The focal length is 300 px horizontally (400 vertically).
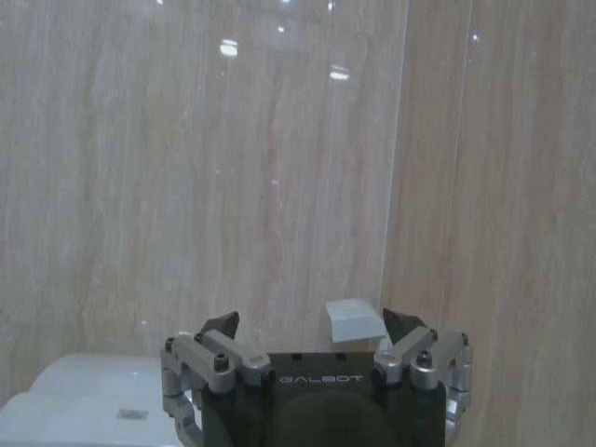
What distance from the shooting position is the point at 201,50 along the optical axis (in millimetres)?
683

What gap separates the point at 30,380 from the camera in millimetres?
669

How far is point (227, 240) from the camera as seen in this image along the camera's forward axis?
71.2cm

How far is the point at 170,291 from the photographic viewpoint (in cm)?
70.4

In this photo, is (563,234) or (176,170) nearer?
(563,234)

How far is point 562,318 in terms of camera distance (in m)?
0.300

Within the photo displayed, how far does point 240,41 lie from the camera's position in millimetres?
691

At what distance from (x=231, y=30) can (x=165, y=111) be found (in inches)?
8.09

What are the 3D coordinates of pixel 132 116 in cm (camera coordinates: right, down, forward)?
(-38.0, -18.8, 67.7)

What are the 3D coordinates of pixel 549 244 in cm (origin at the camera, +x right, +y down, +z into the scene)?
(26.9, 1.4, 32.1)

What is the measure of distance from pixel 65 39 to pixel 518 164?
0.876 metres

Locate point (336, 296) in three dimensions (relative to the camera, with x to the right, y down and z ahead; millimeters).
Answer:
(88, 127, 739)

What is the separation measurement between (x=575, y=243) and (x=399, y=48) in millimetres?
555

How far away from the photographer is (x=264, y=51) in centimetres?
69.7

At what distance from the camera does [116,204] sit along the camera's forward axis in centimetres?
68.3

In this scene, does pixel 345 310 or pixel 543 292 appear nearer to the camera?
pixel 543 292

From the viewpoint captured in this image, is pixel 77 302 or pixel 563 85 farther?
pixel 77 302

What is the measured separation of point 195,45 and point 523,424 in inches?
30.18

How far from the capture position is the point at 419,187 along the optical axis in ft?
2.000

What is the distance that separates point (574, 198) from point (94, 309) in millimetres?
860

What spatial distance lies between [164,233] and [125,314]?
16.8 centimetres
